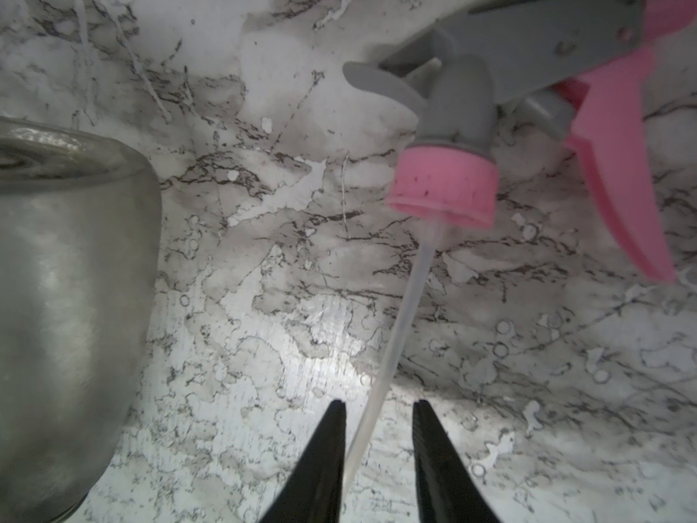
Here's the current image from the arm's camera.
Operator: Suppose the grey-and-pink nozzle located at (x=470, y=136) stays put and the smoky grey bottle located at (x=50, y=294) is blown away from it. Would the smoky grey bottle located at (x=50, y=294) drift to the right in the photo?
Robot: no
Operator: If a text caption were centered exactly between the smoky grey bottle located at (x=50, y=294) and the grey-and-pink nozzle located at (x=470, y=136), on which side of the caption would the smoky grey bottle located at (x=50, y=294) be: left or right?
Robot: left
